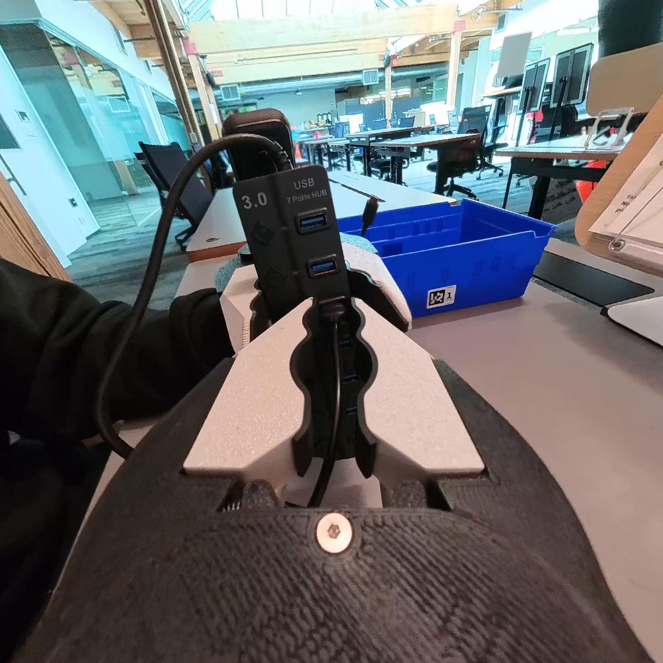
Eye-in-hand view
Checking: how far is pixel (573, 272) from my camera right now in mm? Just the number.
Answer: 471
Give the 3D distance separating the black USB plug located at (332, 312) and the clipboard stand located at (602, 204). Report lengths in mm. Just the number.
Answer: 378
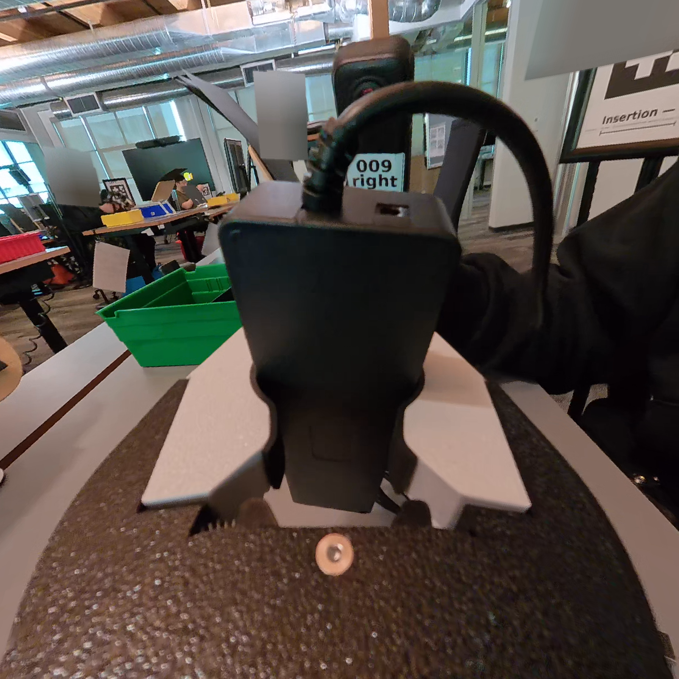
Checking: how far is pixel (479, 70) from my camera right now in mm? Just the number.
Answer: 3979
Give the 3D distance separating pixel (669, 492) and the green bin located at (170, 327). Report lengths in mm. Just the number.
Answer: 559
